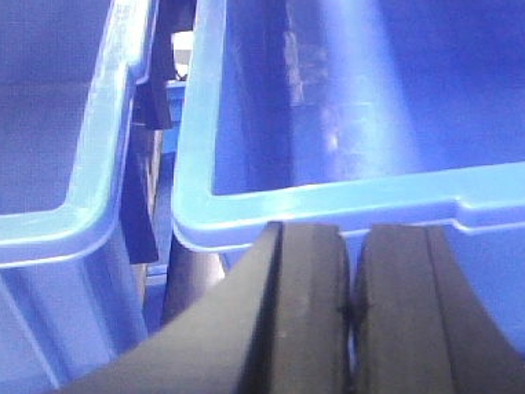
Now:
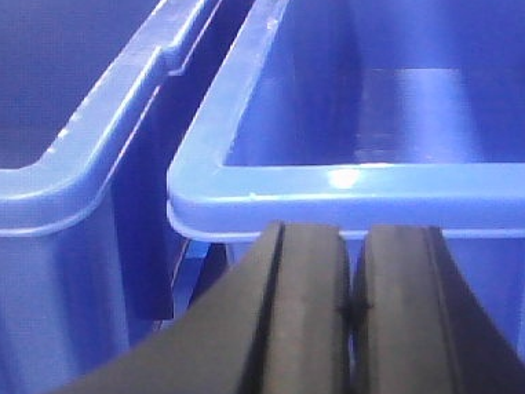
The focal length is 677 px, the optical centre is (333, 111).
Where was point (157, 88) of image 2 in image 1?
[132, 100]
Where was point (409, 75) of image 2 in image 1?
out of view
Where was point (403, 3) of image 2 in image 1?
out of view
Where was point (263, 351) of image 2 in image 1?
on the gripper
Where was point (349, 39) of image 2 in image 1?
out of view
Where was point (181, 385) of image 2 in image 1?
on the gripper
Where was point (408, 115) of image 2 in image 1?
[333, 42]
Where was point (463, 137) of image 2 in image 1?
[382, 62]
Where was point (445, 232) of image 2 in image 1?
hidden
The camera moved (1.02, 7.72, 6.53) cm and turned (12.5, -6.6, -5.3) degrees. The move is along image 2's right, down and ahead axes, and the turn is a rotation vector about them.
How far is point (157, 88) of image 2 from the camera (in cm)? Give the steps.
Match in image 1: (132, 100)
Lens distortion: small
With the camera's turn undone = (132, 100) rotated by (-12.5, 6.6, 5.3) degrees = (207, 233)
Parallax in y = 233 - 88 = 145 px
Pixels from centre = 233 - 111 = 122 px
Depth = (focal length · move down - pixels from centre · move ahead) / parallax = (677 · 7.72 - 122 · 6.53) / 145 = (5226.44 - 796.66) / 145 = 4429.78 / 145 = 30.6 cm
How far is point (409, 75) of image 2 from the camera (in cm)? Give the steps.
Match in image 1: out of view, so can't triangulate
Estimated depth ≈ 65.3 cm
